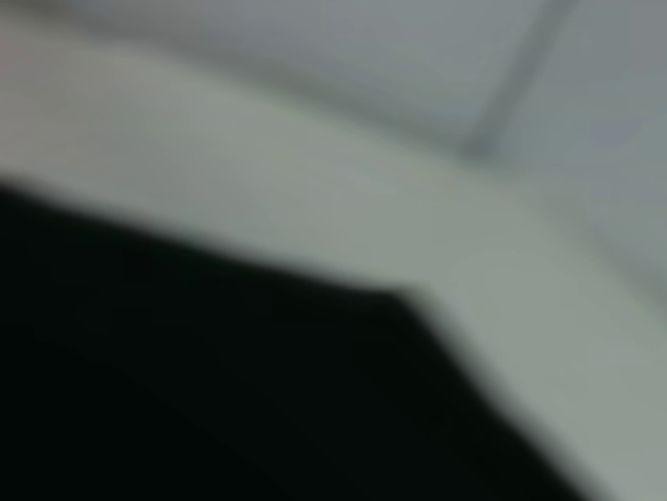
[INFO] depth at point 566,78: 122.7 cm
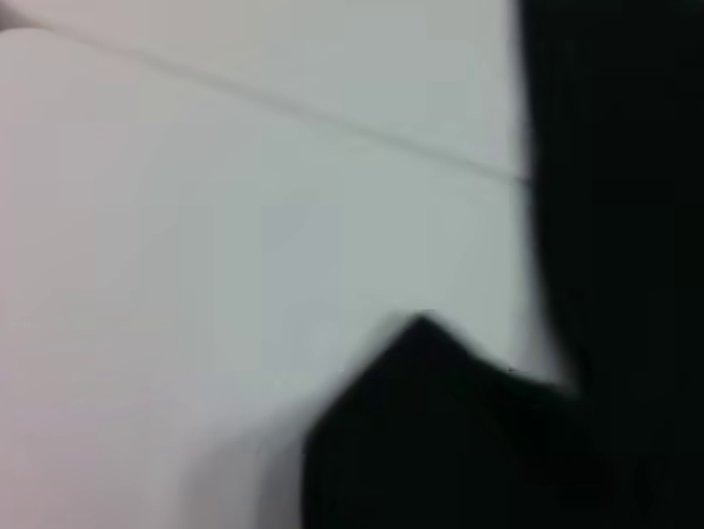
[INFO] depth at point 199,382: 26.0 cm
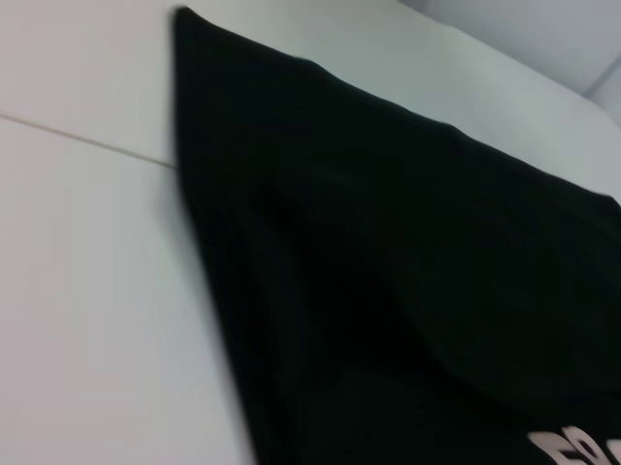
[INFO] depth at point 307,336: 26.3 cm
